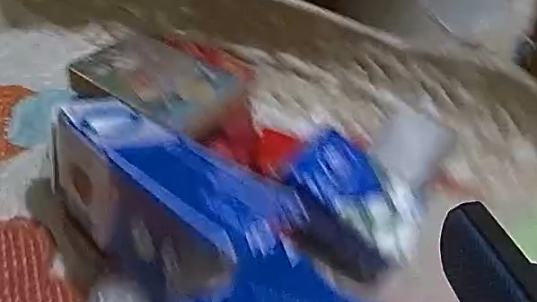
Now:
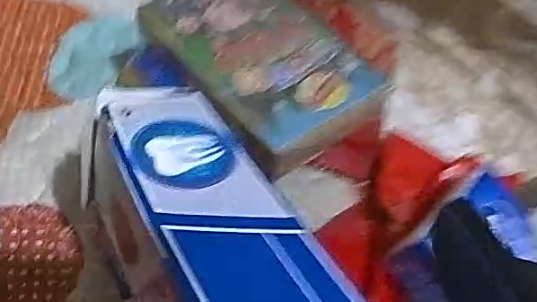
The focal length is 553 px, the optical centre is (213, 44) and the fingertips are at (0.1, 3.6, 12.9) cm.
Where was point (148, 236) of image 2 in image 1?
[100, 162]
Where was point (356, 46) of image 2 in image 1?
[223, 67]
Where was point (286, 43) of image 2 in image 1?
[171, 70]
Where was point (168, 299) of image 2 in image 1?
[115, 198]
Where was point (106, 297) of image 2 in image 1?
[75, 254]
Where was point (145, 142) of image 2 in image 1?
[89, 121]
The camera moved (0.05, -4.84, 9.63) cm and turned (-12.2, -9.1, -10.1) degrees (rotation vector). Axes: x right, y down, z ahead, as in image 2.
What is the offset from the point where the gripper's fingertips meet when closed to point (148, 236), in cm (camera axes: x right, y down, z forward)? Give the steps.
Same point in image 1: (100, 162)
Lens distortion: small
Corrected for the turn = (100, 162) rotated by (12.2, 9.1, 10.1) degrees = (183, 29)
Shift in y = 29 - 236 = -207 px
Pixels from centre = 29 - 44 = -15 px
Depth = (focal length * move down - pixels from centre * move ahead) / shift = (553 * (-4.84) - (-15) * 9.63) / (-207) = (-2676.52 - (-144.45)) / (-207) = -2532.07 / (-207) = 12.2 cm
Right of the camera: about -1.5 cm
Down from the camera: about 4.5 cm
From the fingertips = (right, down, depth) - fingertips = (-1.5, 4.5, 12.2) - (0.1, 3.6, 12.9) = (-1.6, 0.9, -0.7) cm
Between the fingers? yes
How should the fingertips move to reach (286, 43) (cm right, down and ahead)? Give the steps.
Same point in image 1: (171, 70)
Lens distortion: small
Corrected for the turn = (171, 70) rotated by (12.2, 9.1, 10.1) degrees = (265, -48)
Shift in y = -48 - 43 = -91 px
Pixels from centre = -48 - 44 = -92 px
Depth = (focal length * move down - pixels from centre * move ahead) / shift = (553 * (-4.84) - (-92) * 9.63) / (-91) = (-2676.52 - (-885.96)) / (-91) = -1790.56 / (-91) = 19.7 cm
Right of the camera = (x - centre x) * depth / focal length = (286 - 213) * 19.7 / 553 = 2.6 cm
Down from the camera = (y - centre y) * depth / focal length = (43 - 44) * 19.7 / 553 = 0.0 cm
From the fingertips = (right, down, depth) - fingertips = (2.6, 0.0, 19.7) - (0.1, 3.6, 12.9) = (2.5, -3.6, 6.8) cm
Between the fingers? no
